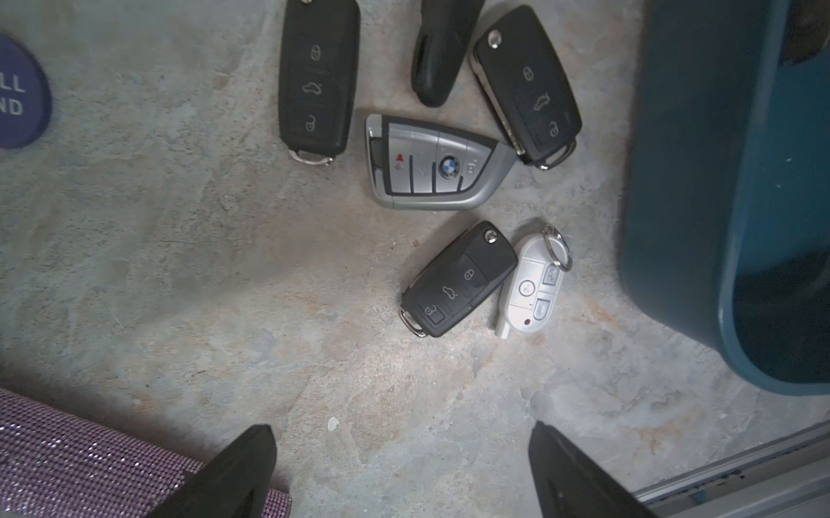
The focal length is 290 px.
how far till the fingertips are even with the car key at 474,265
A) 3.6 centimetres
B) 7.3 centimetres
B
Horizontally speaking, is the silver key fob at 436,168 right of the tool tip?
A) No
B) Yes
B
What lateral offset do the fingertips have to make up to be aligned with the white fob at 531,286?
A) 7.0 centimetres left
B) 7.0 centimetres right
B
What's the sideways correction so the jaws line up with the black key at 517,67?
A) 5.2 centimetres right
B) 5.2 centimetres left
A
In gripper-forward terms, how far away is the white fob at 531,286 from the tips?
A) 4.2 centimetres
B) 7.6 centimetres
B
by how far is the black key at 517,67 above or below the gripper axis in the wrist cam image
A) 10.6 centimetres up
B) 10.6 centimetres down
A
Should you shift left or right to be lined up with the car key at 474,265?
A) left
B) right
B
How far forward, along the gripper's axis, is the silver key fob at 436,168 from the tips of the jaws?
A) 17.6 centimetres
B) 35.8 centimetres
C) 8.6 centimetres
C
